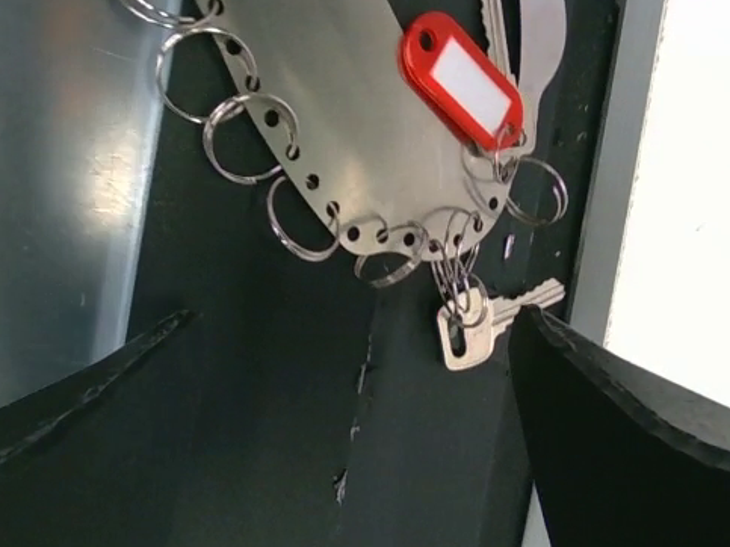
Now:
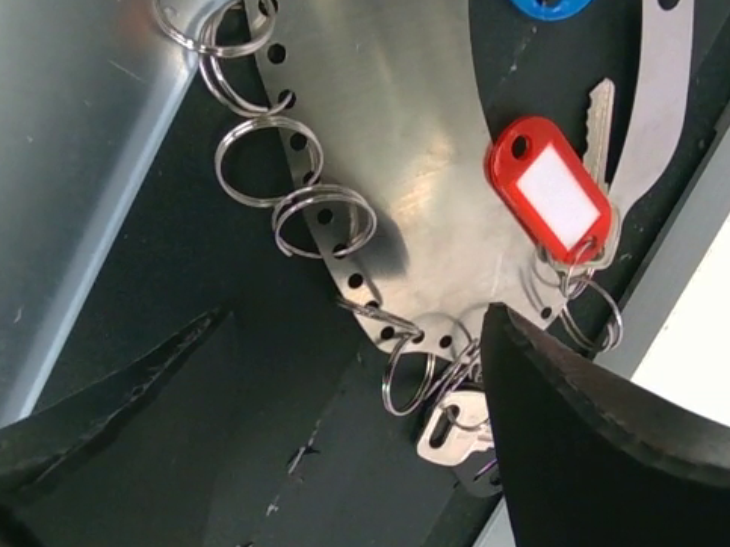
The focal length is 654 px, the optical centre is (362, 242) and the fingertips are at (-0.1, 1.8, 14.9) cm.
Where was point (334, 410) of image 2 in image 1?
[380, 323]
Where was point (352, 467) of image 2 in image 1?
[410, 376]
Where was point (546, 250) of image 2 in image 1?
[474, 141]
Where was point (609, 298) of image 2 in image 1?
[548, 166]
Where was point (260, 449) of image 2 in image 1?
[326, 375]
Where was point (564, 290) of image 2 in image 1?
[502, 182]
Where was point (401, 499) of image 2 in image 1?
[462, 398]
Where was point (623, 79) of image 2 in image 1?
out of view
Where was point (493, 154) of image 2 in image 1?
[404, 47]
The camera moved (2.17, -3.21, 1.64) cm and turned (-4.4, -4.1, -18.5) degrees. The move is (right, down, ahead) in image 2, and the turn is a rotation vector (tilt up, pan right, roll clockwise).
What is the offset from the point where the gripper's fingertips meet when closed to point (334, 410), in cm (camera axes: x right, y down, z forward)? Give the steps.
In image 1: (380, 323)
Lens distortion: small
With the camera's turn undone = (380, 323) rotated by (4.4, 4.1, 18.5) degrees = (407, 282)
Disparity in y = 282 - 410 = -128 px
Pixels from centre = 282 - 242 = 40 px
Depth = (focal length * move down - pixels from centre * move ahead) / disparity = (654 * (-3.21) - 40 * 1.64) / (-128) = (-2099.34 - 65.6) / (-128) = -2164.94 / (-128) = 16.9 cm
Right of the camera = (x - centre x) * depth / focal length = (334 - 362) * 16.9 / 654 = -0.7 cm
Down from the camera = (y - centre y) * depth / focal length = (410 - 242) * 16.9 / 654 = 4.3 cm
Offset = (right, down, depth) - fingertips = (-0.7, 4.3, 16.9) - (-0.1, 1.8, 14.9) = (-0.6, 2.5, 2.0) cm
Between the fingers? no
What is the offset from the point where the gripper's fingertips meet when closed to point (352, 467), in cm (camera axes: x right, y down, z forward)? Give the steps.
In image 1: (410, 376)
Lens distortion: small
With the camera's turn undone = (410, 376) rotated by (4.4, 4.1, 18.5) degrees = (419, 341)
Disparity in y = 341 - 467 = -126 px
Pixels from centre = 341 - 242 = 99 px
Depth = (focal length * move down - pixels from centre * move ahead) / disparity = (654 * (-3.21) - 99 * 1.64) / (-126) = (-2099.34 - 162.36) / (-126) = -2261.7 / (-126) = 17.9 cm
Right of the camera = (x - centre x) * depth / focal length = (352 - 362) * 17.9 / 654 = -0.3 cm
Down from the camera = (y - centre y) * depth / focal length = (467 - 242) * 17.9 / 654 = 6.2 cm
Offset = (right, down, depth) - fingertips = (-0.3, 6.2, 17.9) - (-0.1, 1.8, 14.9) = (-0.2, 4.4, 3.0) cm
Between the fingers? no
